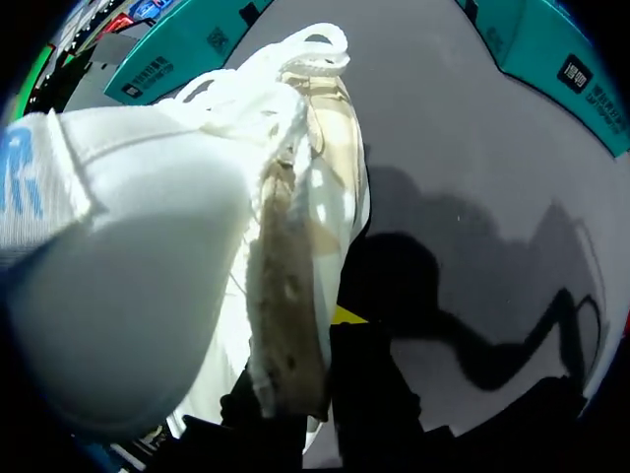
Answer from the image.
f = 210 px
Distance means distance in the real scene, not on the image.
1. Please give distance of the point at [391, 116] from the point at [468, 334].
19.4 centimetres
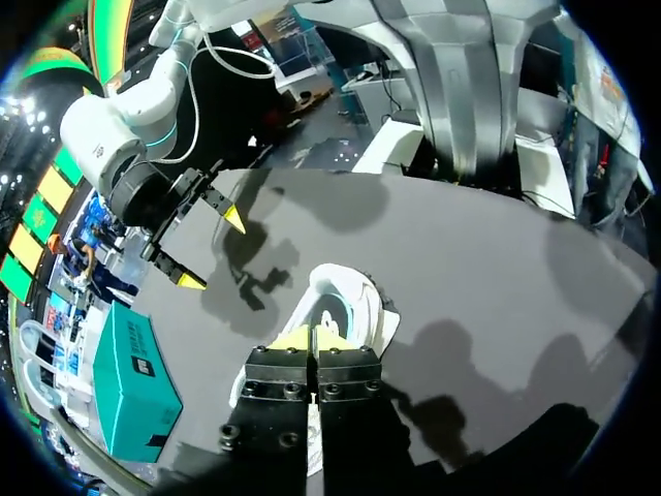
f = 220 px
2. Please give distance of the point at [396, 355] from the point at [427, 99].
64.0 centimetres
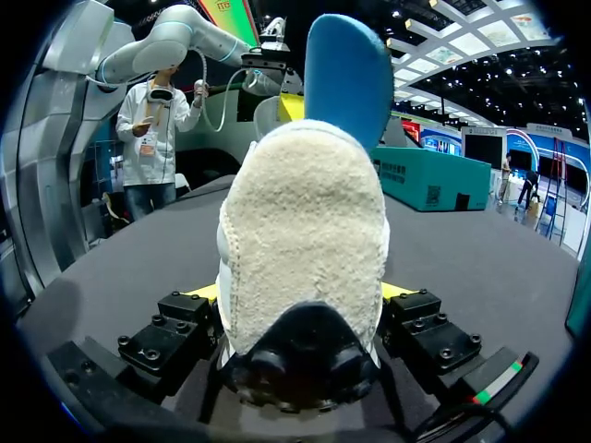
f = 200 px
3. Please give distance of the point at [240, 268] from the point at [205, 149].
280.1 centimetres
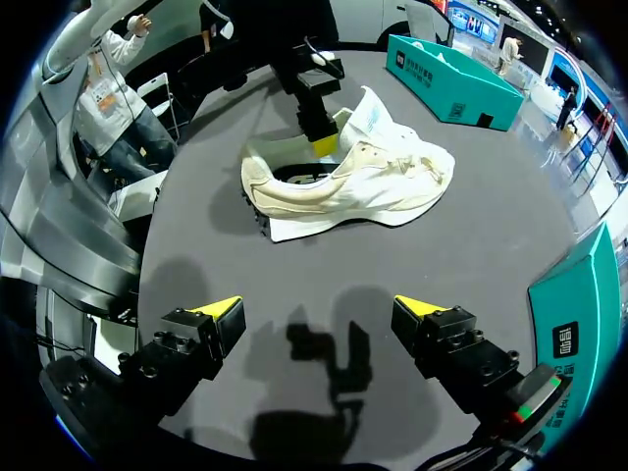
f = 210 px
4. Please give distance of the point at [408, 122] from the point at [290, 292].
40.2 centimetres
